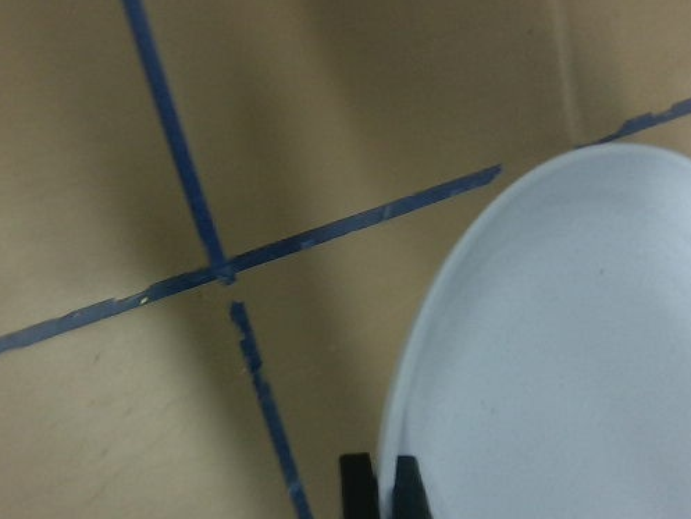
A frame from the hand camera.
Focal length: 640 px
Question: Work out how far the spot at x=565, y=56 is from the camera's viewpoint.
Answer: 40.5 cm.

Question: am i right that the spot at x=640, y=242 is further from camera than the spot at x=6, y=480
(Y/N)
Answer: N.

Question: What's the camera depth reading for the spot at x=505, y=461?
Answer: 19.2 cm.

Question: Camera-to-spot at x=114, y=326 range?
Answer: 37.1 cm.

